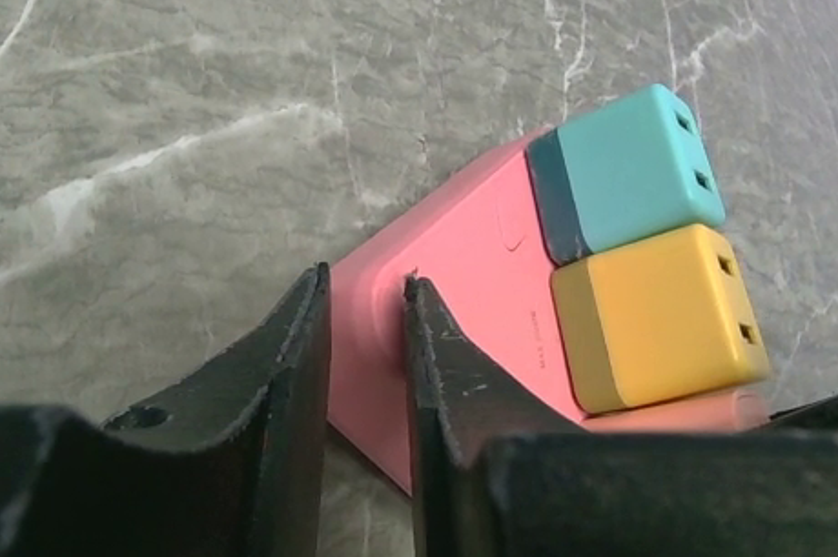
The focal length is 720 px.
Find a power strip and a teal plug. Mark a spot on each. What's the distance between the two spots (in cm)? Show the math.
Power strip: at (459, 257), depth ≈ 17.5 cm
Teal plug: at (633, 170), depth ≈ 19.2 cm
Difference across the image ≈ 5.3 cm
Depth difference = 19.2 − 17.5 = 1.7 cm
Distance = √(difference across the image² + depth difference²) = √(5.3² + 1.7²) = 5.6 cm
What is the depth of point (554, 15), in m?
0.342
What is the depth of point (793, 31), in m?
0.586
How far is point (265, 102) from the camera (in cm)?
21.2
